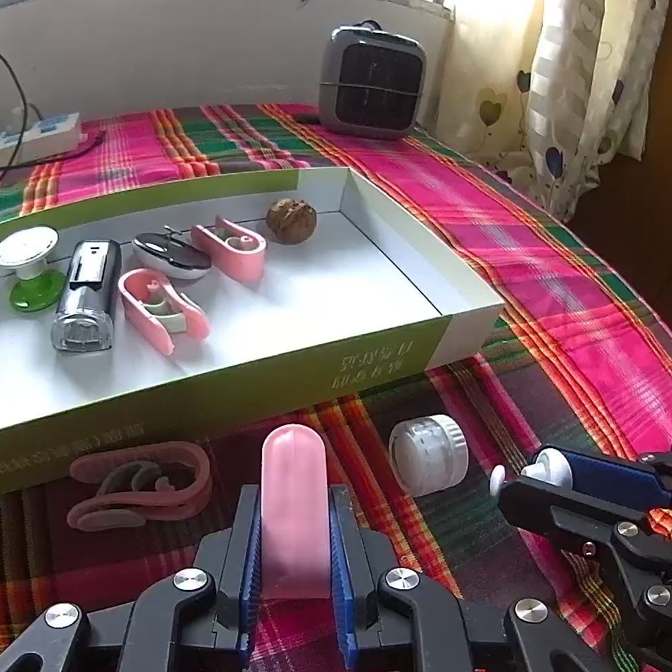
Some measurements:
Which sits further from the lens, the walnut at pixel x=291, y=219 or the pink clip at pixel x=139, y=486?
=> Farther: the walnut
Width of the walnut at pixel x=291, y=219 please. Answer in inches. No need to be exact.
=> Maybe 1 in.
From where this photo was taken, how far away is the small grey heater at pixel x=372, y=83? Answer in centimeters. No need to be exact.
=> Around 36 cm.
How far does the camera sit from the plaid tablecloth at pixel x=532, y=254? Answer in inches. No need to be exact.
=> It's roughly 11 in from the lens.
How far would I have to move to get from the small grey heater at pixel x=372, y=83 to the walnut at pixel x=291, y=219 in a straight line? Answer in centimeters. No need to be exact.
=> Just about 29 cm.
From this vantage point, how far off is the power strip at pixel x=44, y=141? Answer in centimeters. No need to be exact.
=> I'd say 31 cm.
